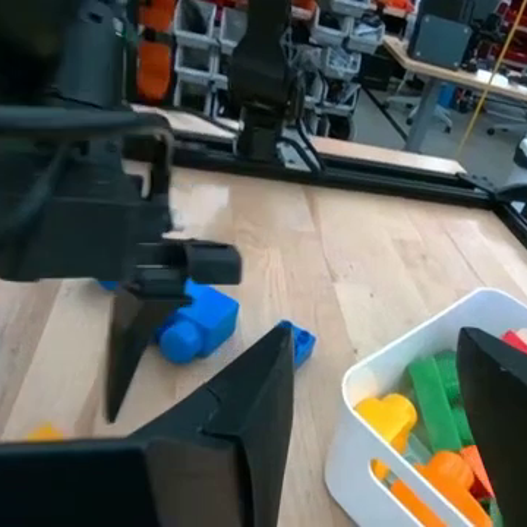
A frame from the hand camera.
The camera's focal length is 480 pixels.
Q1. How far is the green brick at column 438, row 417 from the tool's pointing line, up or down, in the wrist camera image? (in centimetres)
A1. 14.4 cm down

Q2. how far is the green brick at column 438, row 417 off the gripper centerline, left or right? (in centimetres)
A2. 5.6 cm right

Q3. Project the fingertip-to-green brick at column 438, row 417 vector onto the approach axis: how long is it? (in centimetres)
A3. 15.7 cm

